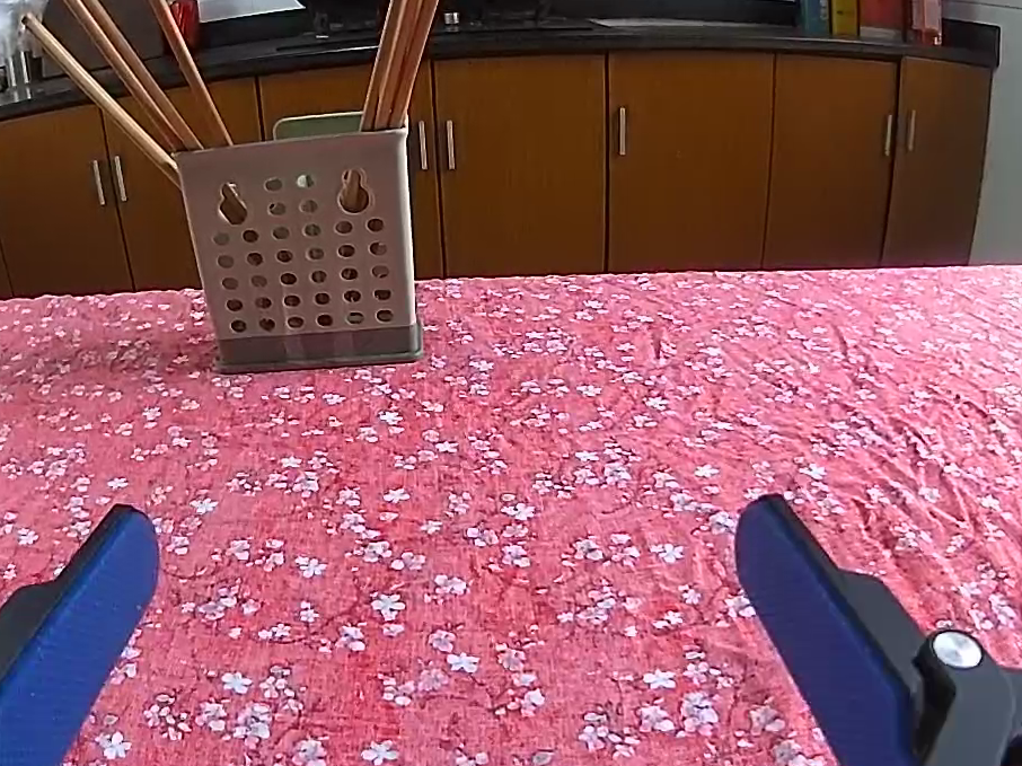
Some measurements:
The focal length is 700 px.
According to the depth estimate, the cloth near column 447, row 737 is 7.5 inches from the camera.
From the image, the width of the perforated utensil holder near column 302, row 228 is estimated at 4.9 inches.
